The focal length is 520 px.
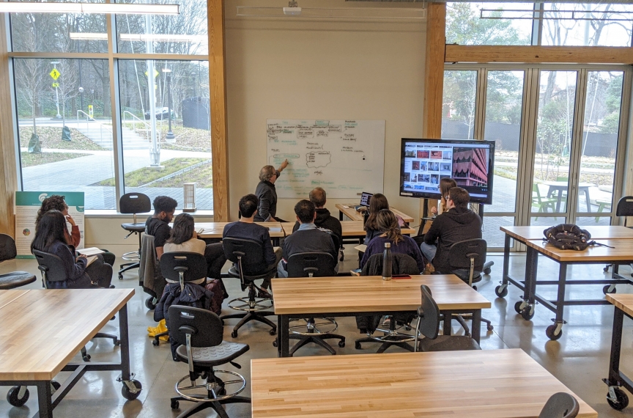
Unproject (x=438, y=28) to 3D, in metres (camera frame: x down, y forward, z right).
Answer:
(-2.49, 7.12, 1.68)

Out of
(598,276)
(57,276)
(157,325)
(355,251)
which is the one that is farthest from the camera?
(355,251)

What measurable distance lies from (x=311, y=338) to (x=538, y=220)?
16.2 ft

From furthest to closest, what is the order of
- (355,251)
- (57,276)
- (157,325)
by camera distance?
1. (355,251)
2. (157,325)
3. (57,276)

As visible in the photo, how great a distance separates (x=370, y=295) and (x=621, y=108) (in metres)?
6.24

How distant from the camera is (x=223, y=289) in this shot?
16.1ft

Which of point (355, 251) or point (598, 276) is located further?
point (355, 251)

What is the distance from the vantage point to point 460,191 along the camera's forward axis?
486 centimetres

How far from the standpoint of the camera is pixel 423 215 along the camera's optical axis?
282 inches

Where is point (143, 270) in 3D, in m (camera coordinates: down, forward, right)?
(0.58, 4.92, -1.64)

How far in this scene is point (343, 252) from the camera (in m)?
7.48

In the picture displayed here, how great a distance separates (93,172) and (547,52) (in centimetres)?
673

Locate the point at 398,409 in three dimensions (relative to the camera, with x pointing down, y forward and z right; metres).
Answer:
(0.84, 2.15, 0.34)

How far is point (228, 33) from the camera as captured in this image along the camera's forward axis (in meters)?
7.33

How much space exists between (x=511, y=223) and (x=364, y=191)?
2.26m

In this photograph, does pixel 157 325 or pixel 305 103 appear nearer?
pixel 157 325

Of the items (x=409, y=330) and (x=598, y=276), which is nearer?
(x=409, y=330)

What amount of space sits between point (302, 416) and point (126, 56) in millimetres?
6613

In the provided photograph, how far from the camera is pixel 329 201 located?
7.79 metres

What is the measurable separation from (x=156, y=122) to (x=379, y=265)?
16.2 feet

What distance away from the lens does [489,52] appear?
705 cm

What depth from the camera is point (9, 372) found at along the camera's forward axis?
7.84 feet

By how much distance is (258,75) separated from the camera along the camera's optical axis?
294 inches
